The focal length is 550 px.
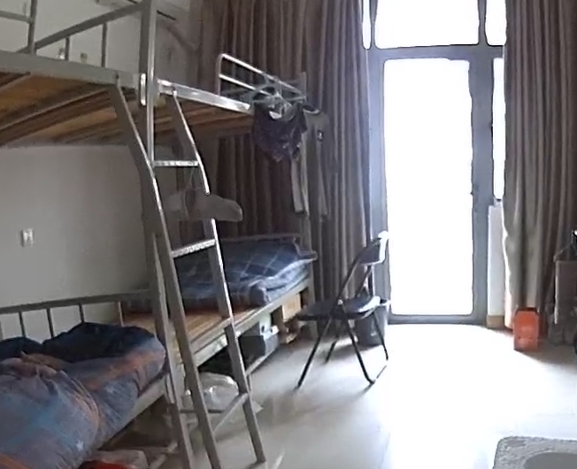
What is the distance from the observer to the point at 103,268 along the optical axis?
314.0 centimetres

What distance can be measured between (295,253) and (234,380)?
4.894 ft

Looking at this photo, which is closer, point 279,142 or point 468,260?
point 279,142

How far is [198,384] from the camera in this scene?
1.69 metres

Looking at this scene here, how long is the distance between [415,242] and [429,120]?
893 millimetres

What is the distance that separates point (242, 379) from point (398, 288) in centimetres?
206.7

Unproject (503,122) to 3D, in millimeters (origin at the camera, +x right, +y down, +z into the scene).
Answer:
(1402, -833, 3535)

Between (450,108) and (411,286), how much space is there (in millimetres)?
1324

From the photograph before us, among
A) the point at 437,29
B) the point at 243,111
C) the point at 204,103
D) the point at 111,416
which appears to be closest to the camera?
the point at 111,416

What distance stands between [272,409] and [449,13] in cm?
296.2

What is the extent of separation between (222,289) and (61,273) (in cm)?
123.2

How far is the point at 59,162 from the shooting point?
9.154 ft

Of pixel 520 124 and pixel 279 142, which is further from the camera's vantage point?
pixel 520 124

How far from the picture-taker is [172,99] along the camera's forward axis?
202.2cm

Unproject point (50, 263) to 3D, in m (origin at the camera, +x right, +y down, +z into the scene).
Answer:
(-1.257, 0.062, 2.698)

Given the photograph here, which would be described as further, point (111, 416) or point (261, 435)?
point (261, 435)

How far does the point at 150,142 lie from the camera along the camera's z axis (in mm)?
1875

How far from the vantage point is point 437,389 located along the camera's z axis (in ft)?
8.53

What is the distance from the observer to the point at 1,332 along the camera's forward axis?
2244mm

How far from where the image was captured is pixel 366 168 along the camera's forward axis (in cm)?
372.4

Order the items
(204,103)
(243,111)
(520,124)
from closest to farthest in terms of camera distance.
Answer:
(204,103), (243,111), (520,124)

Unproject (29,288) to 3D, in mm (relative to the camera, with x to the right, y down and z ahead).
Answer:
(-1305, 164, 2521)

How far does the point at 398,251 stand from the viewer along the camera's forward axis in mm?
3870
